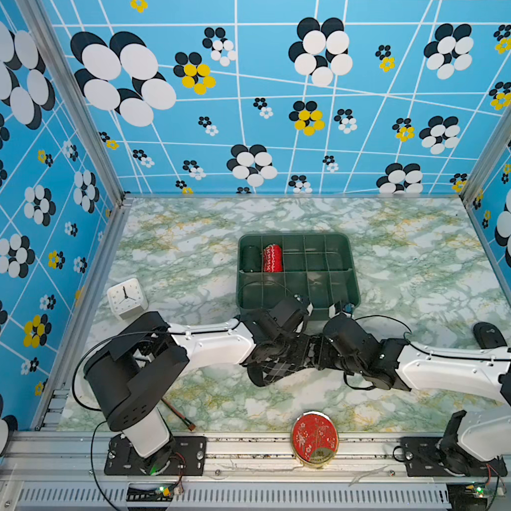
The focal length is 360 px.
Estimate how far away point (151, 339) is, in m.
0.509
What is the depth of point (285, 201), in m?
1.212
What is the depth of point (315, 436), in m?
0.748
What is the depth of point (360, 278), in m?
1.026
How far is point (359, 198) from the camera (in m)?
1.223
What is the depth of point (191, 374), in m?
0.863
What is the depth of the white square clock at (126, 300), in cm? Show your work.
Physical size ~ 9.7 cm
Endpoints: (108, 306), (145, 293)
Apparent size = sqrt((145 - 108)**2 + (306 - 293)**2) = 39 px
Distance = focal length * physical size / apparent size = 360 * 9.7 / 39 = 89.5 cm
